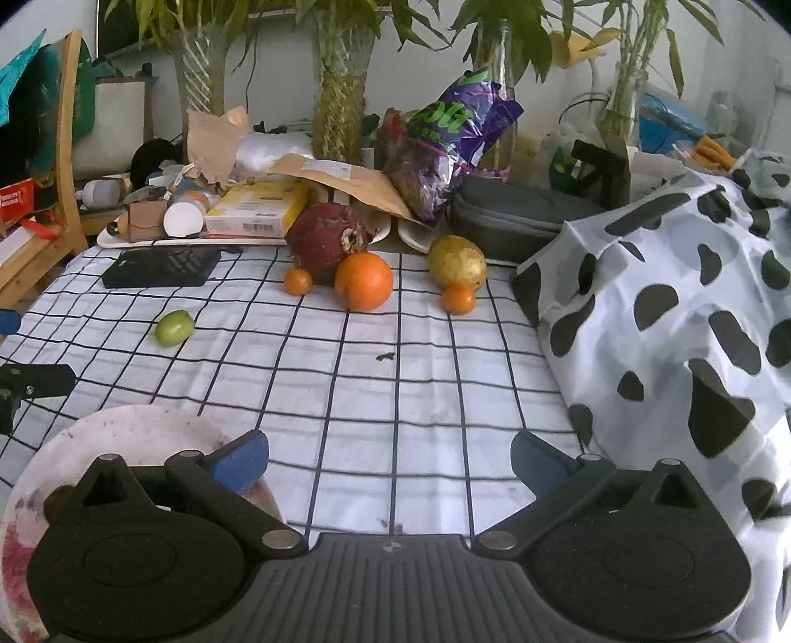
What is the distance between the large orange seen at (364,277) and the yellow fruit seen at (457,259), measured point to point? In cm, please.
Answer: Approximately 9.5 centimetres
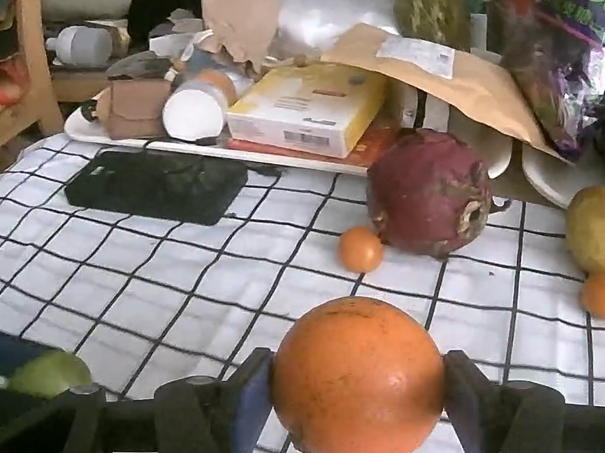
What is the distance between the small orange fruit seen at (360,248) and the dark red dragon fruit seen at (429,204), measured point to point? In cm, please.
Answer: Approximately 5.2 centimetres
